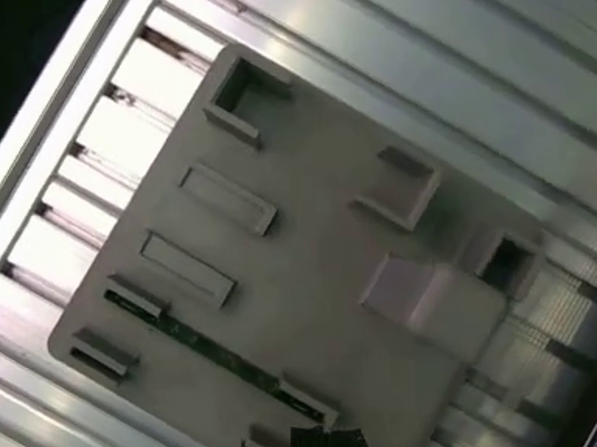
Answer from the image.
Q1. Depth estimate for the spot at x=571, y=340, please. In millimetres, please.
A1. 367 millimetres

Q2. please estimate depth for the spot at x=19, y=224
In millimetres, please.
A2. 353 millimetres

Q3. In this picture, how far from the camera is the spot at x=549, y=429? In millimetres, please.
A3. 366 millimetres

